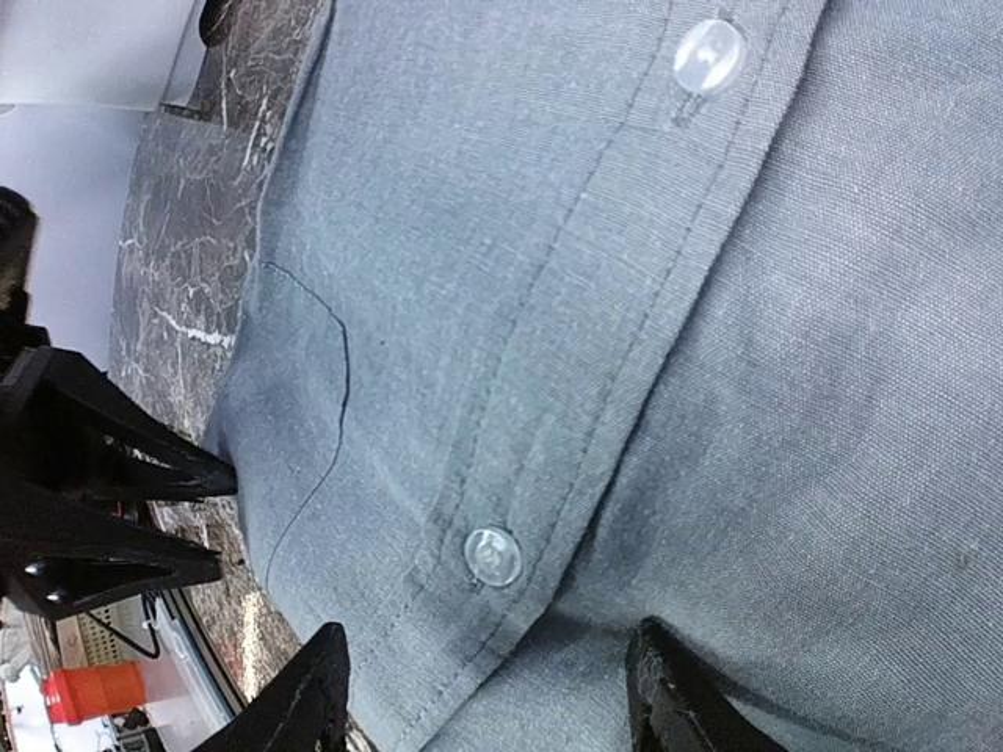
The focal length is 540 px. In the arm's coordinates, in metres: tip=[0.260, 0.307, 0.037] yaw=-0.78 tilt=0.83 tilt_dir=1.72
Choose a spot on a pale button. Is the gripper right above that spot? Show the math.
Pale button: pixel (712, 50)
Spot straight below the gripper: (509, 638)
Offset right in the picture ≈ 0.046 m
Offset up in the picture ≈ 0.097 m
Picture right, in the arm's axes = (cos(yaw), sin(yaw)) = (cos(-0.78), sin(-0.78)) = (0.711, -0.703)
Picture up, in the arm's axes = (-sin(yaw), cos(yaw)) = (0.703, 0.711)
Move = offset right × picture right + offset up × picture up = 0.046 × (0.711, -0.703) + 0.097 × (0.703, 0.711) = (0.101, 0.037) m
New position = tip + move = (0.260, 0.307) + (0.101, 0.037) = (0.361, 0.344) m
Distance to move = √(0.101² + 0.037²) = 0.108 m
Lined up (within 0.02 m)? 0.108 ≥ 0.02, so no
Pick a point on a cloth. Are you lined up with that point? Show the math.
Cloth: pixel (691, 353)
Spot straight below the gripper: (509, 638)
Offset right in the picture ≈ 0.037 m
Offset up in the picture ≈ 0.055 m
Picture right, in the arm's axes = (cos(yaw), sin(yaw)) = (cos(-0.78), sin(-0.78)) = (0.711, -0.703)
Picture up, in the arm's axes = (-sin(yaw), cos(yaw)) = (0.703, 0.711)
Move = offset right × picture right + offset up × picture up = 0.037 × (0.711, -0.703) + 0.055 × (0.703, 0.711) = (0.065, 0.013) m
New position = tip + move = (0.260, 0.307) + (0.065, 0.013) = (0.325, 0.320) m
Distance to move = √(0.065² + 0.013²) = 0.066 m
Lined up (within 0.02 m)? 0.066 ≥ 0.02, so no
